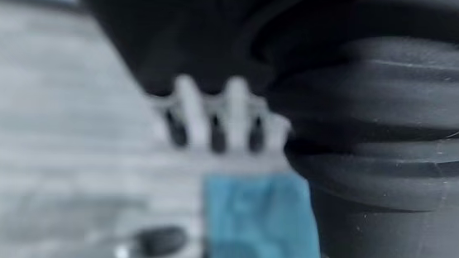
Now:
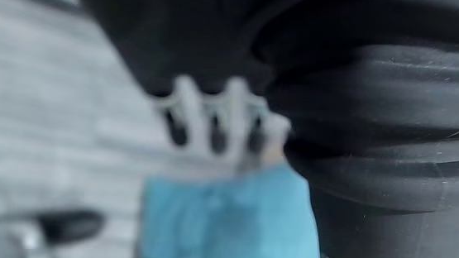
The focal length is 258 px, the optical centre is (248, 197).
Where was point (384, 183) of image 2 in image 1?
on the gripper
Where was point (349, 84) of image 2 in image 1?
on the gripper
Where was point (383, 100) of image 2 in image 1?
on the gripper
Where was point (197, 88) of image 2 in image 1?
on the gripper
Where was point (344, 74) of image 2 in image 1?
on the gripper
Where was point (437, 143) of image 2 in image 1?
on the gripper
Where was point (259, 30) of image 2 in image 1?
on the gripper
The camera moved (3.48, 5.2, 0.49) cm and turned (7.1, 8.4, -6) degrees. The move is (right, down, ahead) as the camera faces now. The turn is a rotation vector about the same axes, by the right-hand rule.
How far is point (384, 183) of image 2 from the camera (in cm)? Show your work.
In image 1: it moves with the camera, so can't triangulate
Estimated depth ~ 7.2 cm
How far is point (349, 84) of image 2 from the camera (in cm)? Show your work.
In image 1: it moves with the camera, so can't triangulate
Estimated depth ~ 6.5 cm
